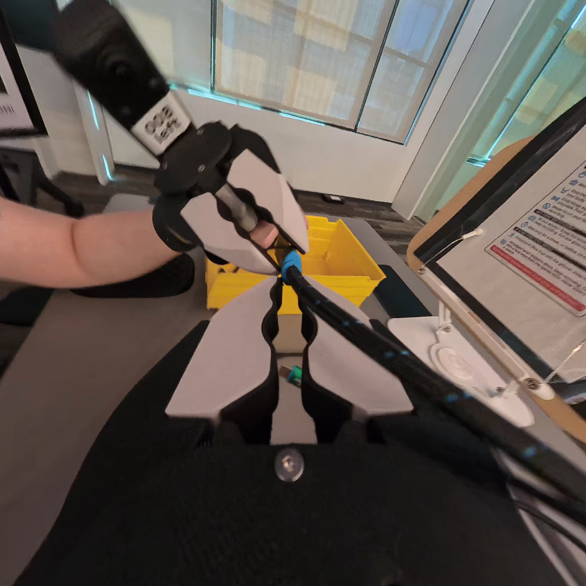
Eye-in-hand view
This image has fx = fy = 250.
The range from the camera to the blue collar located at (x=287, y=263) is 14.0 centimetres.
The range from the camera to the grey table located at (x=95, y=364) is 31.2 centimetres.
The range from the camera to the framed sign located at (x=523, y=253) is 30.5 centimetres.
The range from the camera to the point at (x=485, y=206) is 35.3 centimetres.
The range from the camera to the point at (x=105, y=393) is 29.0 centimetres.
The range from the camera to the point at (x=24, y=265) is 30.5 centimetres.
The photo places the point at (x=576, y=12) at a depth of 258.0 centimetres.
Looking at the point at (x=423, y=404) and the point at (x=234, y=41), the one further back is the point at (x=234, y=41).
